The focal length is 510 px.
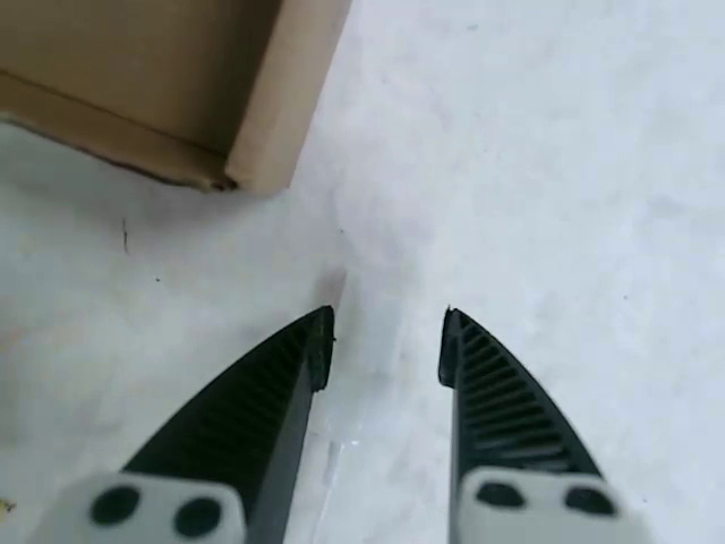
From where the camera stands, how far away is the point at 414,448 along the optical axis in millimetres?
149

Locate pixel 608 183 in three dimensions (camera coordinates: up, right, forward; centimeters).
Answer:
(2.4, 6.4, 13.9)

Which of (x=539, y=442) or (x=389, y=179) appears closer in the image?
(x=539, y=442)

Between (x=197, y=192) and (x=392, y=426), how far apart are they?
8.5 cm

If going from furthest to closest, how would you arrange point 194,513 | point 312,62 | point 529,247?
point 529,247 → point 312,62 → point 194,513

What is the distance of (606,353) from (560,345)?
0.045 ft

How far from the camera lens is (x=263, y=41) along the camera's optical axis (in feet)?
0.430

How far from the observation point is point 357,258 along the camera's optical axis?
0.141 metres

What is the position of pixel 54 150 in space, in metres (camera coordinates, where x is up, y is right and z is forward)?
(0.032, -0.084, 0.136)

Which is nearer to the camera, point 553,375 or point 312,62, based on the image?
point 312,62

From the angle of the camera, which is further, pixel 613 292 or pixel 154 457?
pixel 613 292

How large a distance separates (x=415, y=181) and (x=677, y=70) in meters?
0.076

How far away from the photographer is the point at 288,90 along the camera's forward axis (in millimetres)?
87

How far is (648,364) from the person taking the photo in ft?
0.480

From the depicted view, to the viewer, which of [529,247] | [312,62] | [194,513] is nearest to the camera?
[194,513]

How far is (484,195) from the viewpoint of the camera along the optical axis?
0.454 ft

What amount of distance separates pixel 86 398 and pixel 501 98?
0.141m

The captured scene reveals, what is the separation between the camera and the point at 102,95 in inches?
5.17

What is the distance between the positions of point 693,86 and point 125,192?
0.155 m

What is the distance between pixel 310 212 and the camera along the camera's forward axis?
138mm

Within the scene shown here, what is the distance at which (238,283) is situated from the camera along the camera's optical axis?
14.1 cm

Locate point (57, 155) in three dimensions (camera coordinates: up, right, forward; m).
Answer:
(0.031, -0.084, 0.136)
